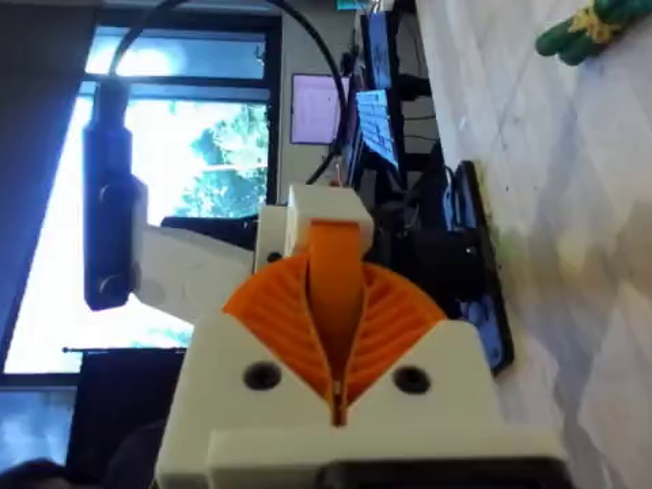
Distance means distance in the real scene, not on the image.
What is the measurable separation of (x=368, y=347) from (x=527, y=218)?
273 millimetres

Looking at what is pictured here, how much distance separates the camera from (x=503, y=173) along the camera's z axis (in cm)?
40.4

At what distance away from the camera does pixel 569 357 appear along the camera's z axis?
306mm

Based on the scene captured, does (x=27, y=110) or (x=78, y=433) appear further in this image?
(x=27, y=110)

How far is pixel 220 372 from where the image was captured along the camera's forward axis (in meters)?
0.114

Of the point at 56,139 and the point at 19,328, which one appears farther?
the point at 56,139

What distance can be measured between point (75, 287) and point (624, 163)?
7.484 ft

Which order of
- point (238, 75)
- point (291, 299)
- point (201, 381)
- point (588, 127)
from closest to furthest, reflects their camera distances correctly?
point (201, 381) → point (291, 299) → point (588, 127) → point (238, 75)

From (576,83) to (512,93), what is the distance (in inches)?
3.45

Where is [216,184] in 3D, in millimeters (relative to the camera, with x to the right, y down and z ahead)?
(-560, -310, 2536)

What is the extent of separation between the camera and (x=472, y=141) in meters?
0.469

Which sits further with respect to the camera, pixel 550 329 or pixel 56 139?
pixel 56 139

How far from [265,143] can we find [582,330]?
2410mm

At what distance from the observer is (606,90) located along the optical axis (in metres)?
0.277

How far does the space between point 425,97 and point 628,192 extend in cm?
76.5

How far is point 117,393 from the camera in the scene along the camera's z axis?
159.5cm

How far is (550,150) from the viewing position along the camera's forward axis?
332mm

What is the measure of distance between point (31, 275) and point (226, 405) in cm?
238.6

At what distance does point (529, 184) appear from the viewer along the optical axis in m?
0.360

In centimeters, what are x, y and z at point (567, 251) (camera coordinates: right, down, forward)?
(15.1, 0.5, 31.2)

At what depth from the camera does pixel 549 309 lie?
13.01 inches

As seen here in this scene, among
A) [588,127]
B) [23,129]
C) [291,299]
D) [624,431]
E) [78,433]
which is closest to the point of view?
[291,299]

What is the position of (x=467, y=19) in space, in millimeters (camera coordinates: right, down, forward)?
(139, -221, 486)
